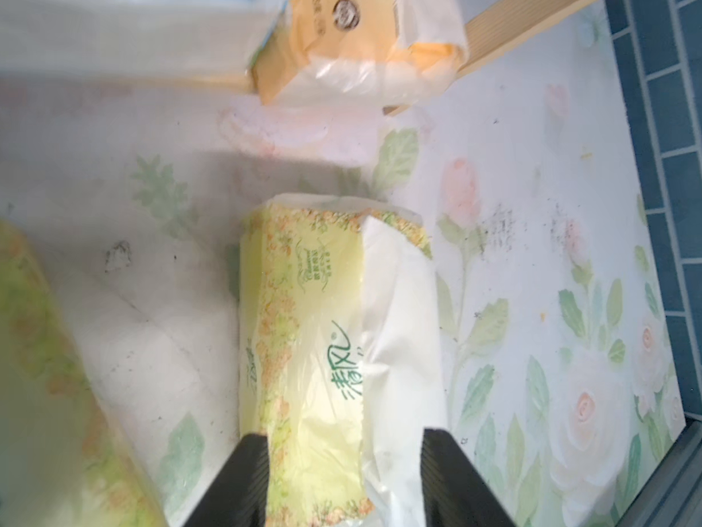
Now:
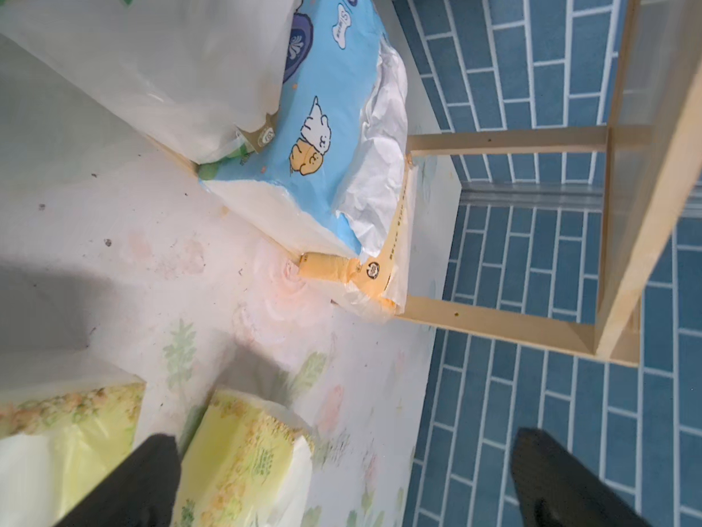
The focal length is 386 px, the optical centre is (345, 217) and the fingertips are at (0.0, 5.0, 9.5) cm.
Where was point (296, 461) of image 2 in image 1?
[376, 249]
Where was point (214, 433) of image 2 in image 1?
[250, 260]
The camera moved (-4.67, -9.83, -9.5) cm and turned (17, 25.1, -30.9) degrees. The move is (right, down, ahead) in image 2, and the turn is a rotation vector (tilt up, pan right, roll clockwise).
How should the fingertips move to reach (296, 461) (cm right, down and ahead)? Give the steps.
In image 1: (376, 249)
Lens distortion: small
Without the rotation = (376, 249) rotated by (-17, -25.1, 30.9) degrees = (144, 338)
Parallax in x = 144 - 296 = -152 px
Pixels from centre = 144 - 345 = -201 px
Depth = (focal length × move right - pixels from centre × move ahead) / parallax = (386 × (-4.67) - (-201) × (-9.5)) / (-152) = (-1802.62 - 1909.5) / (-152) = -3712.12 / (-152) = 24.4 cm
Right of the camera ≈ -3.1 cm
Down from the camera ≈ 14.4 cm
From the fingertips = (right, down, depth) - fingertips = (-3.1, 14.4, 24.4) - (0.0, 5.0, 9.5) = (-3.1, 9.4, 14.9) cm
If I closed now, would that point be between the fingertips? no
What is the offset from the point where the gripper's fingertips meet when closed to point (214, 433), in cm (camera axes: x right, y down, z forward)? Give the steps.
In image 1: (250, 260)
Lens distortion: small
Without the rotation = (250, 260) rotated by (-17, -25.1, 30.9) degrees = (-23, 275)
Parallax in x = -23 - 214 = -237 px
Pixels from centre = -23 - 345 = -368 px
Depth = (focal length × move right - pixels from centre × move ahead) / parallax = (386 × (-4.67) - (-368) × (-9.5)) / (-237) = (-1802.62 - 3496) / (-237) = -5298.62 / (-237) = 22.4 cm
Right of the camera ≈ -7.6 cm
Down from the camera ≈ 11.7 cm
From the fingertips = (right, down, depth) - fingertips = (-7.6, 11.7, 22.4) - (0.0, 5.0, 9.5) = (-7.6, 6.7, 12.9) cm
If I closed now, would that point be between the fingertips? no
